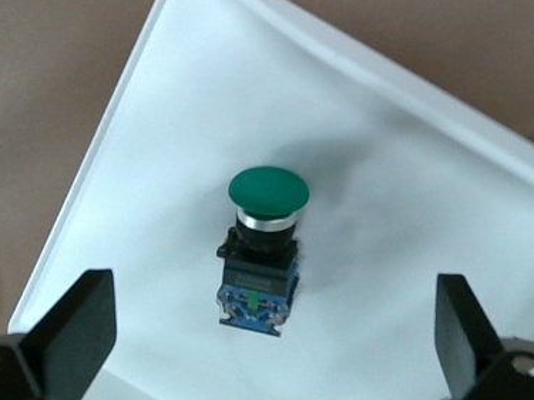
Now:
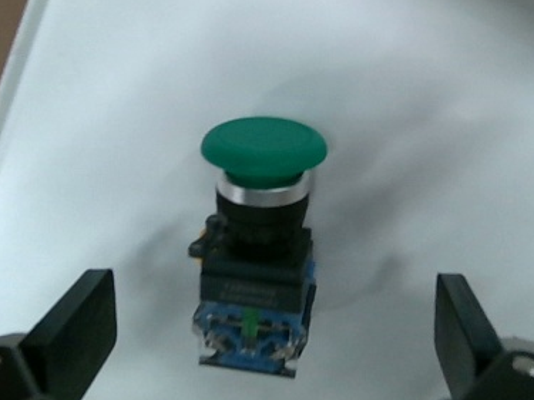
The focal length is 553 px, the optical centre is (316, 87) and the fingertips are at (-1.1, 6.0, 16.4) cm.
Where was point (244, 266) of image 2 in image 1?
[251, 265]
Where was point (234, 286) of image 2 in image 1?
[244, 277]
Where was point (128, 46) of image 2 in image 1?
[182, 112]
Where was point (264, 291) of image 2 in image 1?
[263, 281]
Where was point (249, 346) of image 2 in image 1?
[252, 314]
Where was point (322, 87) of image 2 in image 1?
[310, 150]
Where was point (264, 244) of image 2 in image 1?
[265, 252]
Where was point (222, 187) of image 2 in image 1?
[240, 215]
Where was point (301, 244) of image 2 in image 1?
[289, 252]
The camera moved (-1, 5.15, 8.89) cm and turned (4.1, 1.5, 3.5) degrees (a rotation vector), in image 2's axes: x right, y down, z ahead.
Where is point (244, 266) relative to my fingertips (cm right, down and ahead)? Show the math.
Same point in image 1: (251, 265)
Lens distortion: small
With the camera's turn undone = (251, 265) rotated by (-4.1, -1.5, -3.5) degrees = (247, 315)
Parallax in y = 315 - 266 = 49 px
Pixels from centre = 315 - 87 = 228 px
Depth = (focal length × move down - pixels from centre × move ahead) / parallax = (553 × 5.15 - 228 × 8.89) / 49 = (2847.95 - 2026.92) / 49 = 821.03 / 49 = 16.8 cm
Right of the camera = (x - centre x) × depth / focal length = (244 - 316) × 16.8 / 553 = -2.2 cm
Down from the camera = (y - centre y) × depth / focal length = (266 - 87) × 16.8 / 553 = 5.4 cm
Offset = (right, down, depth) - fingertips = (-2.2, 5.4, 16.8) - (-1.1, 6.0, 16.4) = (-1.1, -0.6, 0.4) cm
Between the fingers? yes
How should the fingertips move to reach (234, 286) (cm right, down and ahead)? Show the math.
Same point in image 1: (244, 277)
Lens distortion: small
With the camera's turn undone = (244, 277) rotated by (-4.1, -1.5, -3.5) degrees = (240, 328)
Parallax in y = 328 - 286 = 42 px
Pixels from centre = 328 - 87 = 241 px
Depth = (focal length × move down - pixels from centre × move ahead) / parallax = (553 × 5.15 - 241 × 8.89) / 42 = (2847.95 - 2142.49) / 42 = 705.46 / 42 = 16.8 cm
Right of the camera = (x - centre x) × depth / focal length = (234 - 316) × 16.8 / 553 = -2.5 cm
Down from the camera = (y - centre y) × depth / focal length = (286 - 87) × 16.8 / 553 = 6.0 cm
Offset = (right, down, depth) - fingertips = (-2.5, 6.0, 16.8) - (-1.1, 6.0, 16.4) = (-1.4, 0.0, 0.4) cm
Between the fingers? maybe
